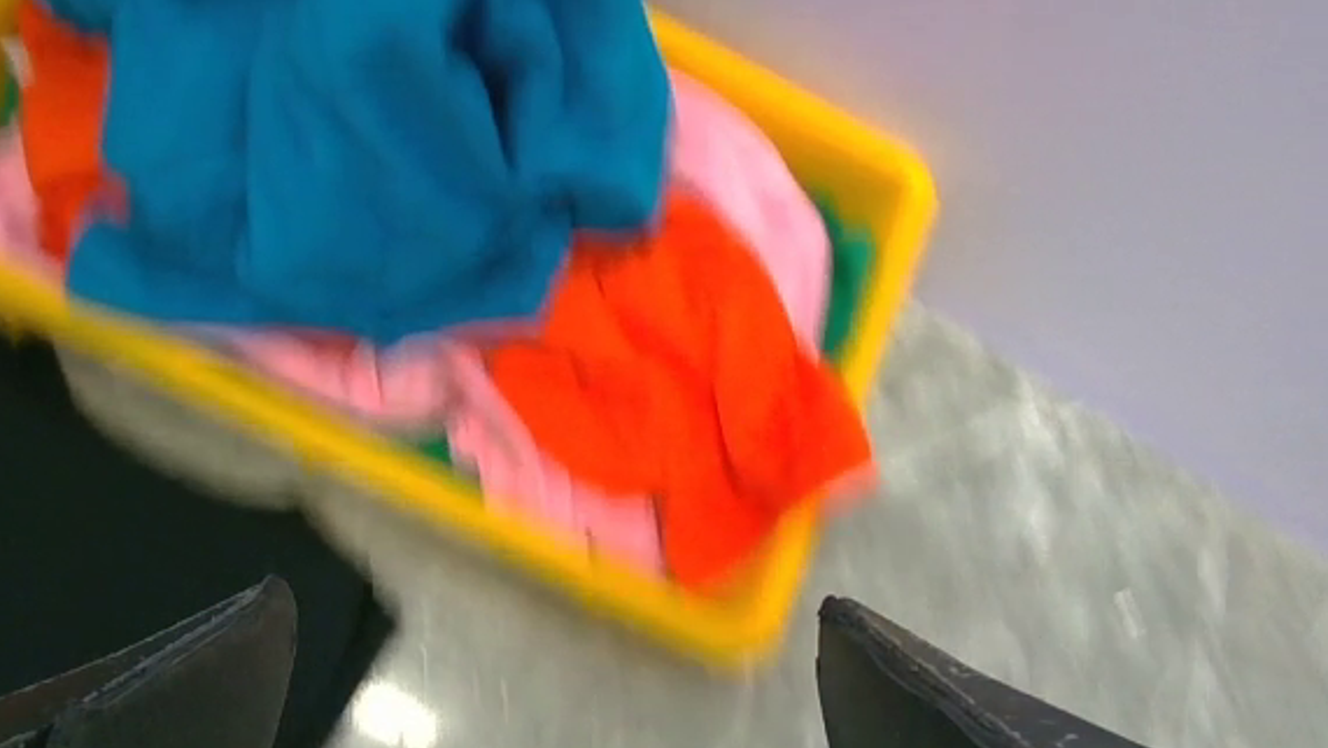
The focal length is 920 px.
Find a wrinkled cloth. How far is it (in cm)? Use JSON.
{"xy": [362, 159], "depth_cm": 27.7}
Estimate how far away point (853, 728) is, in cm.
12.8
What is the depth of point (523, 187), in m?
0.313
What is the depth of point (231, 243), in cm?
30.1
